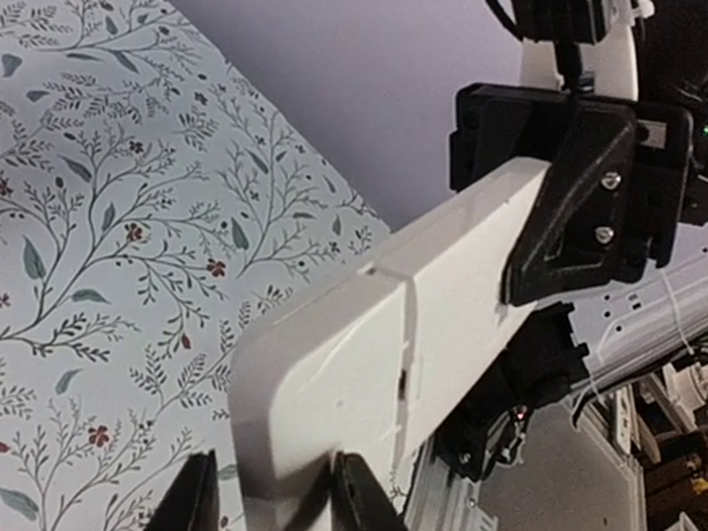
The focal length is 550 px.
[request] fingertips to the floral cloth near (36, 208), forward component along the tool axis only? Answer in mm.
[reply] 269mm
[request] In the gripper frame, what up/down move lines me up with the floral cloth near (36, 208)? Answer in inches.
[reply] 3.1in down
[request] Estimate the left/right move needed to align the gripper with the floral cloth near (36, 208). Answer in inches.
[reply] 6.7in left
